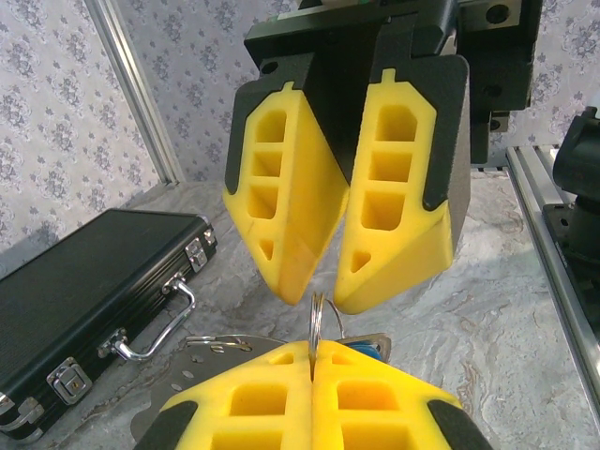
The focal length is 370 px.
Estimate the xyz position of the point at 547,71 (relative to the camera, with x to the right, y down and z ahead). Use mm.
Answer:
(379, -240, 566)

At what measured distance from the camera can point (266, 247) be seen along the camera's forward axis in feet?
0.36

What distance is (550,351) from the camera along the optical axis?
0.31 m

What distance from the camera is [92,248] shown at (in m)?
0.48

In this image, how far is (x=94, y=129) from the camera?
0.71m

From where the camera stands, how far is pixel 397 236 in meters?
0.09

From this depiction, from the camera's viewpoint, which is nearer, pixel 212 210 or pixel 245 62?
pixel 212 210

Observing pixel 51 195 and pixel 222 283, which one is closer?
pixel 222 283

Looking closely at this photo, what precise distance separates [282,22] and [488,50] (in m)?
0.07

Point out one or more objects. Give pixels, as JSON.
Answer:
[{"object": "keyring", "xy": [316, 323]}]

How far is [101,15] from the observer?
27.75 inches

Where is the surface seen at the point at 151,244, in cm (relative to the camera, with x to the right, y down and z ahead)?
(-19.2, 2.3, 46.0)

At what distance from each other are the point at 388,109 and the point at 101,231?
1.708 ft

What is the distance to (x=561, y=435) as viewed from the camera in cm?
25.3

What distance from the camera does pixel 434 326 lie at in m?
0.35

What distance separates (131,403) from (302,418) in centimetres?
35.2

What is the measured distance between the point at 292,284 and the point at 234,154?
45mm

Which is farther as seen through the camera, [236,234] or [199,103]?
[199,103]
